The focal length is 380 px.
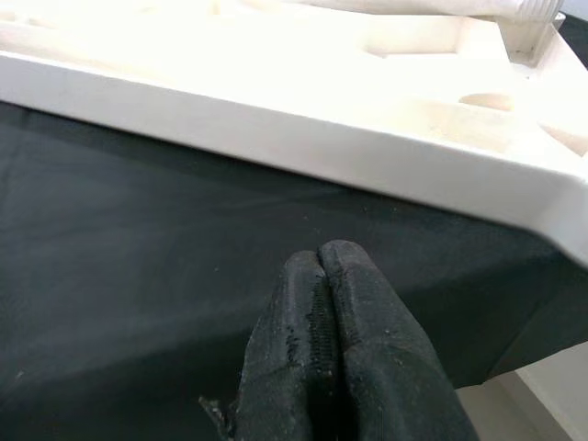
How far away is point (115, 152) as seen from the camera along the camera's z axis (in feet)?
0.72

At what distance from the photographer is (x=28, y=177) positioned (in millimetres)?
200

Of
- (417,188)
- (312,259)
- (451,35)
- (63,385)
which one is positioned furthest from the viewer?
(451,35)

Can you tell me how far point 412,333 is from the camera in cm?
6.2

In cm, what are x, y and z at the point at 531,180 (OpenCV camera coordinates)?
(10.2, -1.7, 16.1)

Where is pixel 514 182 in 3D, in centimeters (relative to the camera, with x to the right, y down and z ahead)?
(9.7, -1.7, 16.5)

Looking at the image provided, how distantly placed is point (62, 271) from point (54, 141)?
4.11 inches

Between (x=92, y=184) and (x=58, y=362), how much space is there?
0.10 meters

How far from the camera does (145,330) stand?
145 millimetres

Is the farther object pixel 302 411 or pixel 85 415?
pixel 85 415

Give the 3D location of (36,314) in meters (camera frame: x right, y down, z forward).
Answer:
(-0.103, 0.037, 0.146)

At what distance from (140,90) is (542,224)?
218 millimetres

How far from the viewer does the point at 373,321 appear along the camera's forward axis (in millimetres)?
63

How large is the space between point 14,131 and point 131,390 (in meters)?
0.18

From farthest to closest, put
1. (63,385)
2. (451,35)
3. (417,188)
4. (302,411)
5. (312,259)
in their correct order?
(451,35) → (417,188) → (63,385) → (312,259) → (302,411)

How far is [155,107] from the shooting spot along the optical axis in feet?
0.69

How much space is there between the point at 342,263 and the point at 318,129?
0.12m

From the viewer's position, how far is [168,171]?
0.21 m

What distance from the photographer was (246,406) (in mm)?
56

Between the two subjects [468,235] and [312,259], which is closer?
[312,259]

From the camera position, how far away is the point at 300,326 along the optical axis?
0.06 meters

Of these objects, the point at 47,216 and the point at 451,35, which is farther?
the point at 451,35
